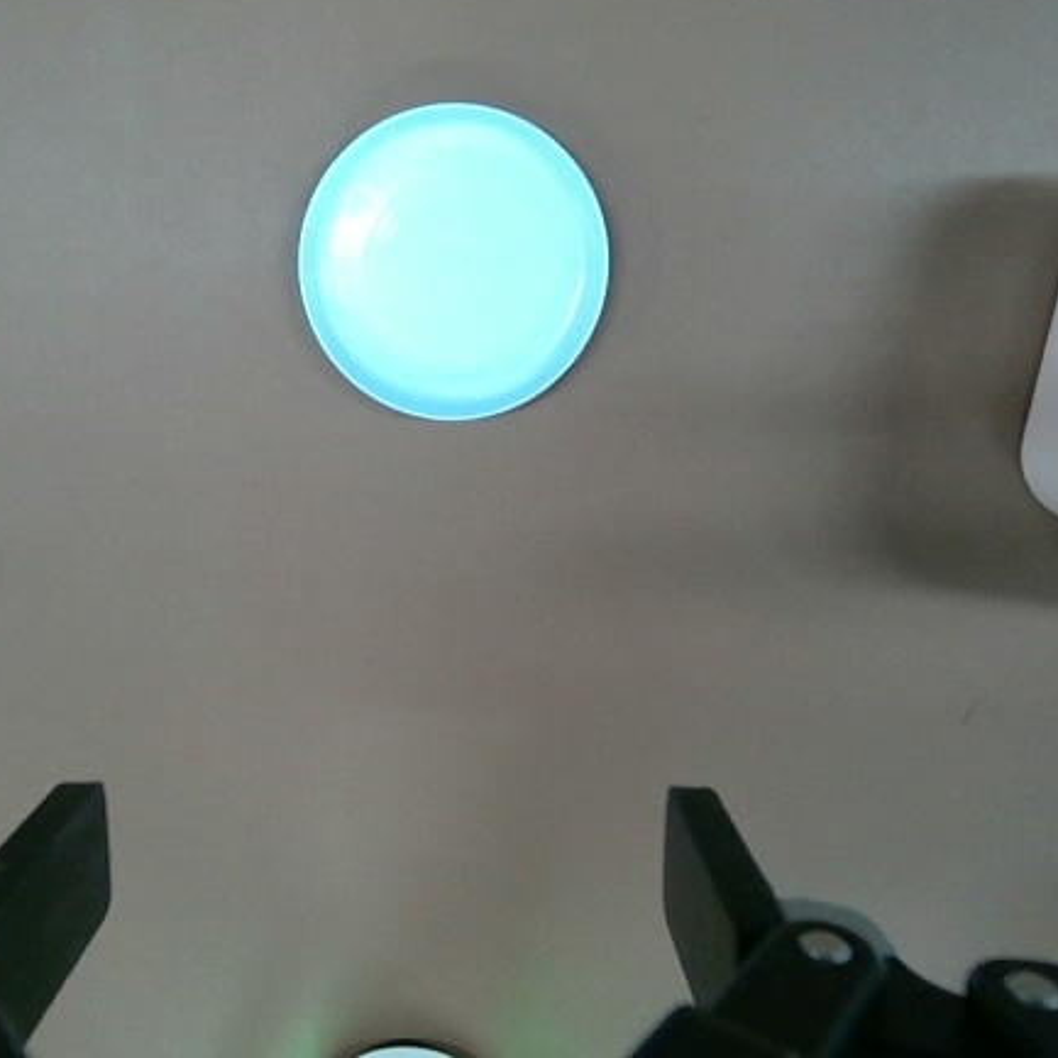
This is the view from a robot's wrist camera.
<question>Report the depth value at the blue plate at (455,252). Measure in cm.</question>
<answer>57.4 centimetres</answer>
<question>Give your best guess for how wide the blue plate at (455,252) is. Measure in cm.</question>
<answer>18.3 centimetres</answer>
